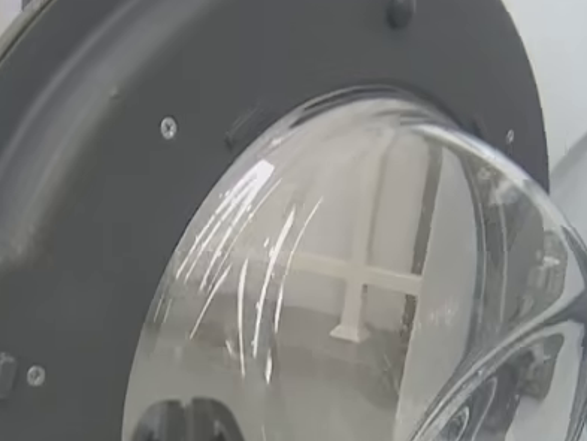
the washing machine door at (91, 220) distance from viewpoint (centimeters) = 15.7
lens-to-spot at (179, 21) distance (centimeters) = 17.3
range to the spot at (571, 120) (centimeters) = 58.1
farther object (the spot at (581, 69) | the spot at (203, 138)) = spot at (581, 69)
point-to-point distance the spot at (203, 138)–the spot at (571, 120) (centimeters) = 46.1
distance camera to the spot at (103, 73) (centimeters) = 15.9
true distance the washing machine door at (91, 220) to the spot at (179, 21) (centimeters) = 5.1
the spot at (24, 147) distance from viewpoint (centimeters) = 15.3
